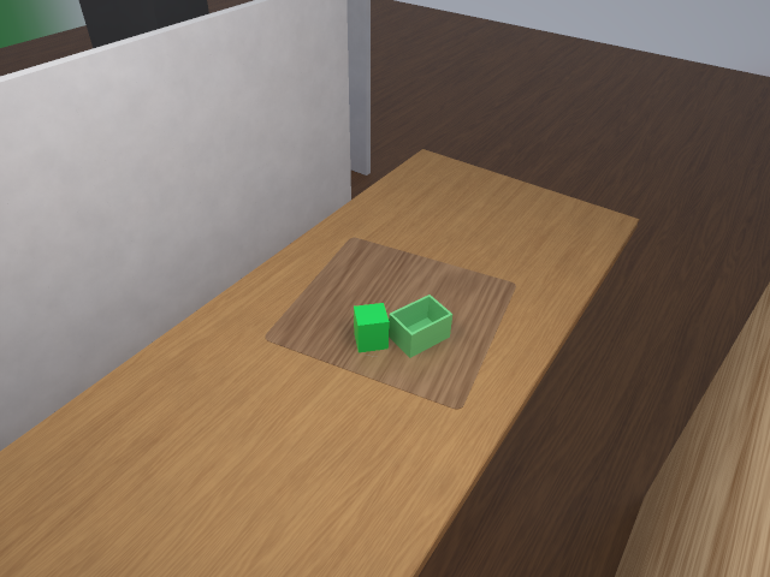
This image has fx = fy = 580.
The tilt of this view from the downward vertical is 50 degrees.
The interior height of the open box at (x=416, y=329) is 1.8in.
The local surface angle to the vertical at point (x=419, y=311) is 0 degrees.
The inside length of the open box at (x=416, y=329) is 2.9in.
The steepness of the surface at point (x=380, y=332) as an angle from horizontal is 90 degrees.
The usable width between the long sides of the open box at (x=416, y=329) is 1.9in.
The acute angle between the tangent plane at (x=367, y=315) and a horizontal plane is 0 degrees.
